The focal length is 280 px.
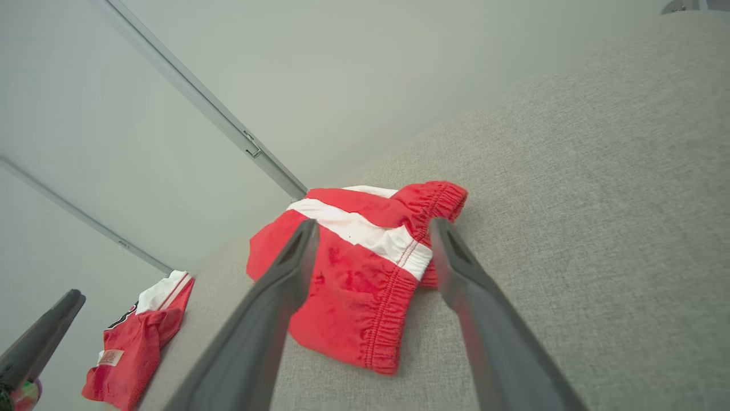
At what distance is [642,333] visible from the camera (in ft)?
0.37

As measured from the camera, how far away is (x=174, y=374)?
33.5 centimetres

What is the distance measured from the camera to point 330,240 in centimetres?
25.4

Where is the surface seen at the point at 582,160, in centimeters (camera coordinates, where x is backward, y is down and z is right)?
(-18.8, -2.9, 14.7)

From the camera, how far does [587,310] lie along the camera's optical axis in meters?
0.13

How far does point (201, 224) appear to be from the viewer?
102.3 centimetres

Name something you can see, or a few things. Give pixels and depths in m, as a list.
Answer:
- garment (353, 269): 0.200 m

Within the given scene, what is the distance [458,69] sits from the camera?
57.2 cm

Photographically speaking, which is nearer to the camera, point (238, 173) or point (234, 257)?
point (234, 257)

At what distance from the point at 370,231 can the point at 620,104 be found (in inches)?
8.19

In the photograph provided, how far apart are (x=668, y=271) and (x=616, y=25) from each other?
561mm

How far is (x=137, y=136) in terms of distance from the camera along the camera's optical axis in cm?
80.5

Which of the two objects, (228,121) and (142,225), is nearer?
(228,121)

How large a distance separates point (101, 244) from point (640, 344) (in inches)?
60.25

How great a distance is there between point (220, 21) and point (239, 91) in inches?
5.82

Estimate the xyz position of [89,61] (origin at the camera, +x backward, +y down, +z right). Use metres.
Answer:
(-0.679, -0.364, -0.704)

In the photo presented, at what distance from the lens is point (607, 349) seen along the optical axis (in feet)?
0.39

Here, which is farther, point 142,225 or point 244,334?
point 142,225
